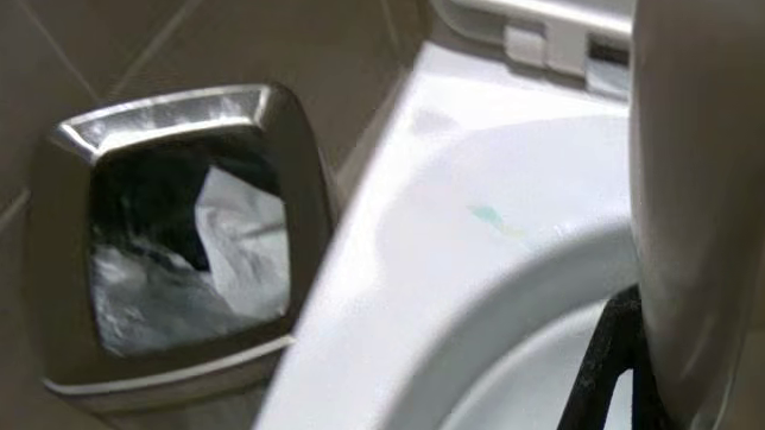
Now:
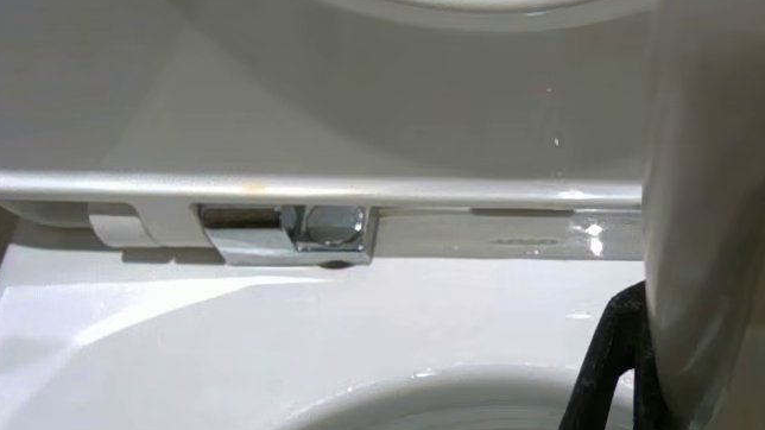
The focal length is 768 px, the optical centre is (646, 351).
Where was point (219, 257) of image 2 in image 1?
[583, 85]
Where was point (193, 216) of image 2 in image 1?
[583, 42]
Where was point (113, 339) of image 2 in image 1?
[498, 126]
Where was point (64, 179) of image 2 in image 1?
out of view
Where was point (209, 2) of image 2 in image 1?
out of view
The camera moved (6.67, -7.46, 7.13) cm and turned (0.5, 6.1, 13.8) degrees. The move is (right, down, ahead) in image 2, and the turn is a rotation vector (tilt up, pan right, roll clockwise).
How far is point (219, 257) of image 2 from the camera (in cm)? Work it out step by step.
In image 1: (583, 85)
Lens distortion: small
Corrected for the turn = (583, 85) rotated by (-0.5, -6.1, -13.8) degrees = (438, 120)
Disparity in x = 438 - 219 = 219 px
Pixels from centre = 438 - 646 = -208 px
Depth = (focal length × move right - pixels from centre × move ahead) / disparity = (768 × 6.67 - (-208) × 7.13) / 219 = (5122.56 - (-1483.04)) / 219 = 6605.6 / 219 = 30.2 cm
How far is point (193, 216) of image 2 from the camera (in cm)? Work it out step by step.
In image 1: (583, 42)
Lens distortion: small
Corrected for the turn = (583, 42) rotated by (-0.5, -6.1, -13.8) degrees = (428, 78)
Disparity in x = 428 - 193 = 235 px
Pixels from centre = 428 - 646 = -218 px
Depth = (focal length × move right - pixels from centre × move ahead) / disparity = (768 × 6.67 - (-218) × 7.13) / 235 = (5122.56 - (-1554.34)) / 235 = 6676.9 / 235 = 28.4 cm
